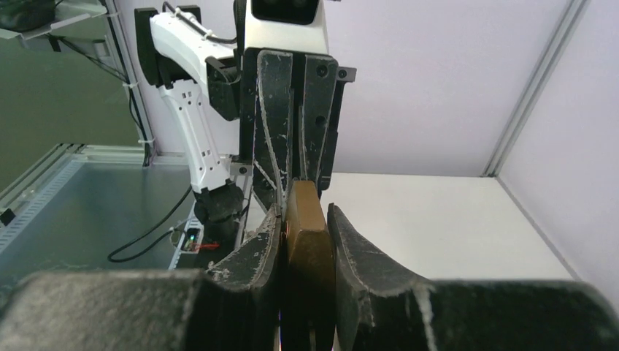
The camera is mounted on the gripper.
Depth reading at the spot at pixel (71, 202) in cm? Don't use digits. Seventy-four centimetres.
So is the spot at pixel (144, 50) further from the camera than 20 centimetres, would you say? Yes.
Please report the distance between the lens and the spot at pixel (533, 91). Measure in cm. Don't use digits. Eighty centimetres.
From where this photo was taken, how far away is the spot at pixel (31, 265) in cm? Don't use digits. Sixty centimetres.
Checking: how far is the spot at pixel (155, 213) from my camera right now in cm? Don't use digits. Seventy-two centimetres.
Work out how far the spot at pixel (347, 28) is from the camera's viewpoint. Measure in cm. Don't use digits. Seventy-three centimetres.
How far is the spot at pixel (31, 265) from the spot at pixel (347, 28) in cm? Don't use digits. Eighty-one centimetres.
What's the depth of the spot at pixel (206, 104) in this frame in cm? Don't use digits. Eighty-three centimetres.
